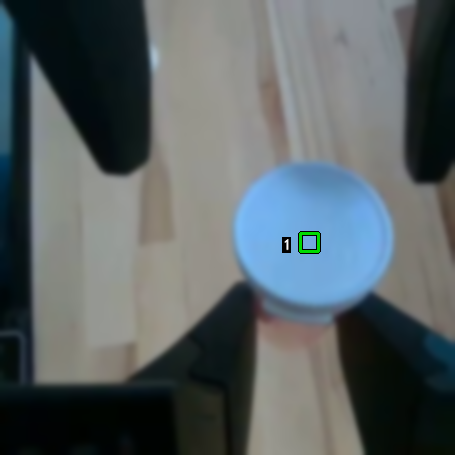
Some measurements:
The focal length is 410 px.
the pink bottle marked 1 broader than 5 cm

no

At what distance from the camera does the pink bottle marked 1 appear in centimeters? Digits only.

6.9

